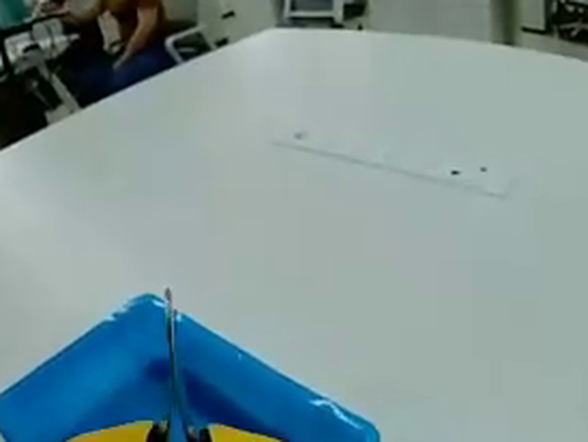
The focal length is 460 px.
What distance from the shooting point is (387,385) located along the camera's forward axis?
0.26 meters

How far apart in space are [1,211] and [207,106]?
34.9 centimetres

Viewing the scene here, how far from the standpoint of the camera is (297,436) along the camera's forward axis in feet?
0.70

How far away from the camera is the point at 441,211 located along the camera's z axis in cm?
39.3

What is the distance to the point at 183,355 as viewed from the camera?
0.26m

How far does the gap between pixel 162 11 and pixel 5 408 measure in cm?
211.1

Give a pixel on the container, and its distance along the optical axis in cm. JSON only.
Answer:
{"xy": [74, 400], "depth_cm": 22.9}

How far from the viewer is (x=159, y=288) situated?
34.2cm

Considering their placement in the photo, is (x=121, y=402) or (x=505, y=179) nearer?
(x=121, y=402)

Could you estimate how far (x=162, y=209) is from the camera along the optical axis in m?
0.44

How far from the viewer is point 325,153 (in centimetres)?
50.5

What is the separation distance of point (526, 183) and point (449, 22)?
2.15m

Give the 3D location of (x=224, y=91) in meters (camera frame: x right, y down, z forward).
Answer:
(-0.111, -0.216, 0.729)

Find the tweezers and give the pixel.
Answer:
[174, 378]

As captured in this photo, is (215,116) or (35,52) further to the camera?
(35,52)

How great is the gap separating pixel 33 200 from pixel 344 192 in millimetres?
367

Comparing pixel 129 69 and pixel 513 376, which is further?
pixel 129 69

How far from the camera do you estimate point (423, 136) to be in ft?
1.69

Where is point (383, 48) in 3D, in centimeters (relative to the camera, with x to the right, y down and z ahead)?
(19.2, -33.7, 85.5)
